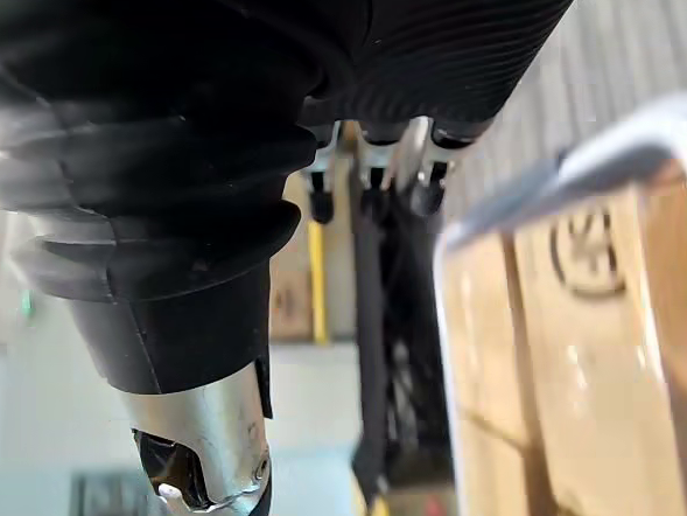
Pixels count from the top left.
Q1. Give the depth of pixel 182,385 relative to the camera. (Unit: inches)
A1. I'd estimate 2.7 in.

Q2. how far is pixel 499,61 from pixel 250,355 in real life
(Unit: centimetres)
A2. The distance is about 8.5 cm.

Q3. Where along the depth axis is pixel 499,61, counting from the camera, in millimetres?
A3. 81 mm, roughly.

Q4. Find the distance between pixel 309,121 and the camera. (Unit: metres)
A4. Around 0.090 m.

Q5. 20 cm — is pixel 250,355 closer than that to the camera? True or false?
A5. True

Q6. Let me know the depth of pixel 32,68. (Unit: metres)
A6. Depth: 0.043 m.

